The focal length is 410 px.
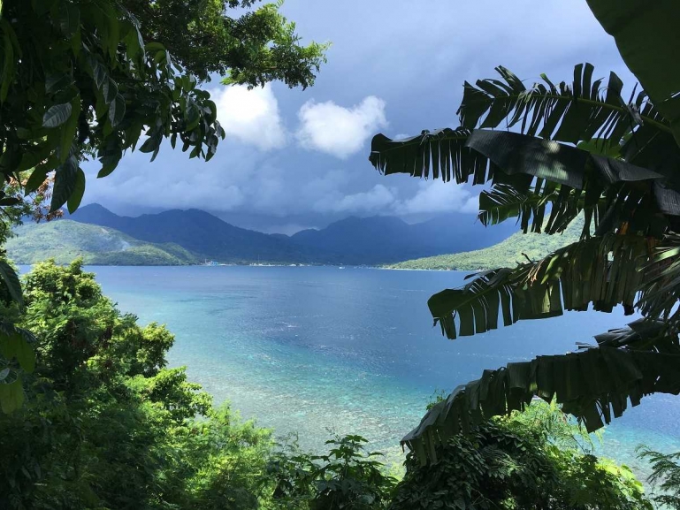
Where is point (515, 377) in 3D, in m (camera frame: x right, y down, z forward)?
(1.18, 0.83, 2.74)

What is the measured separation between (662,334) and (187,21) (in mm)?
5457

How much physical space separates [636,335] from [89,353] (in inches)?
300

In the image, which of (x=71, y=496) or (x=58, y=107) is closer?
(x=58, y=107)

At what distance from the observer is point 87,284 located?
32.7ft

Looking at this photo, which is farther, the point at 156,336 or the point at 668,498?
the point at 156,336

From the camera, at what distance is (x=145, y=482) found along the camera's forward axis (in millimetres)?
3615

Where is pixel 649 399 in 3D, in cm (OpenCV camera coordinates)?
(1706, 795, 2241)

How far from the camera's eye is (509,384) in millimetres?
2769

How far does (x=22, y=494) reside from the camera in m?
2.09

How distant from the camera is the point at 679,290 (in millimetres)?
1954

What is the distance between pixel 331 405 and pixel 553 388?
18333 mm

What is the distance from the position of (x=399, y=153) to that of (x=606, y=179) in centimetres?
133

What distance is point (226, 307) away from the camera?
2038 inches

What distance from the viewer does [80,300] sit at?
9.23 metres

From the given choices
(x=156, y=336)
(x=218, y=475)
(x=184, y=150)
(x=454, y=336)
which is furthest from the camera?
(x=156, y=336)

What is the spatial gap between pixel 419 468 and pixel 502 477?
724 millimetres

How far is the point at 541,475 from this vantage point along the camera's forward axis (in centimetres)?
395

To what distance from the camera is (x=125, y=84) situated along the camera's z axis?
806 millimetres

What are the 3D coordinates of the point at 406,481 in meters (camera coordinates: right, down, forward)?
(0.63, 2.15, 3.86)

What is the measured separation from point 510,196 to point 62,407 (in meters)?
3.97

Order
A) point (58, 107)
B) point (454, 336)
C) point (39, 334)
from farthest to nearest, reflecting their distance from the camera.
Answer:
point (39, 334)
point (454, 336)
point (58, 107)

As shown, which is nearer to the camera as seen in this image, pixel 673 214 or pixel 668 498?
pixel 673 214
